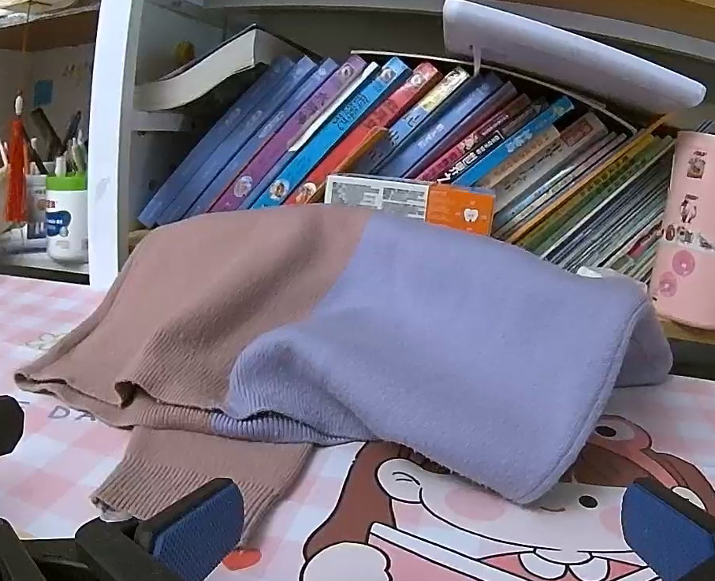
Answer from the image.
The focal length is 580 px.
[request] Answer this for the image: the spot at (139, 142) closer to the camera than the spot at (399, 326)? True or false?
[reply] False
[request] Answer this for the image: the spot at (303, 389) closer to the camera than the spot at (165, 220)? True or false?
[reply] True
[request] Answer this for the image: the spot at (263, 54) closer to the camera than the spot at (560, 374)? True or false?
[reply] False
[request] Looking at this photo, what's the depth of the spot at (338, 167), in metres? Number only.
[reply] 0.553
